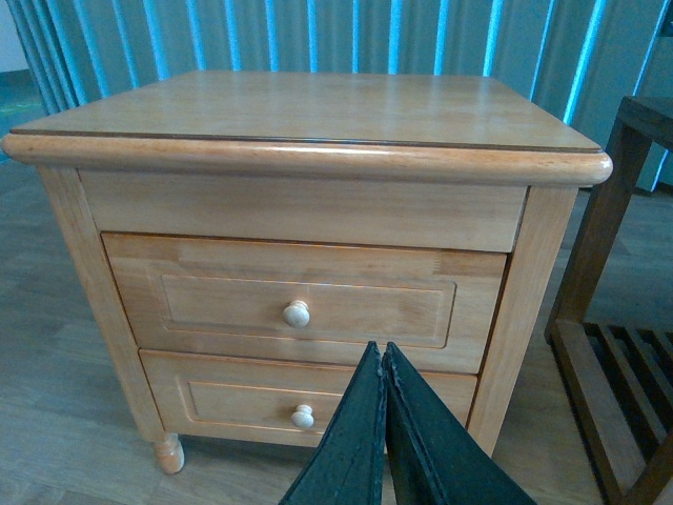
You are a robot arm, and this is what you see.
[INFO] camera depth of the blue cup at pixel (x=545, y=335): Not in frame.
[INFO] camera depth of the dark wooden slatted rack: 75 centimeters.
[INFO] range offset pixel (x=261, y=309) behind pixel (x=265, y=155): 10 centimeters.
